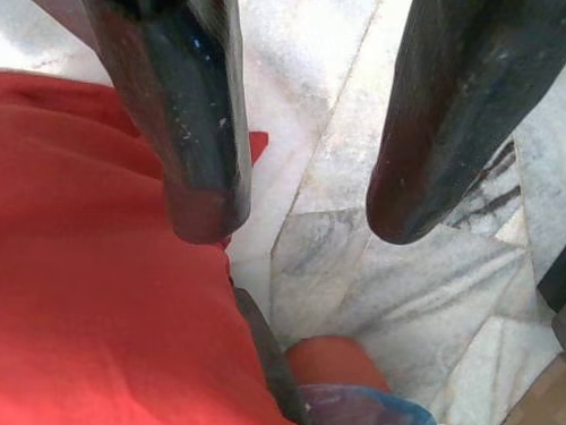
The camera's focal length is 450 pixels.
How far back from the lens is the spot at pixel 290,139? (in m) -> Approx. 0.636 metres.
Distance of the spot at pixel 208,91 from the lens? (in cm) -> Approx. 5.9 centimetres.
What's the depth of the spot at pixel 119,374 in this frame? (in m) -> Approx. 0.204 metres.
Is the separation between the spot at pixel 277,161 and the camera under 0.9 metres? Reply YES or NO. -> YES.
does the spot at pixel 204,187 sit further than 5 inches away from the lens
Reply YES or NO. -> NO.
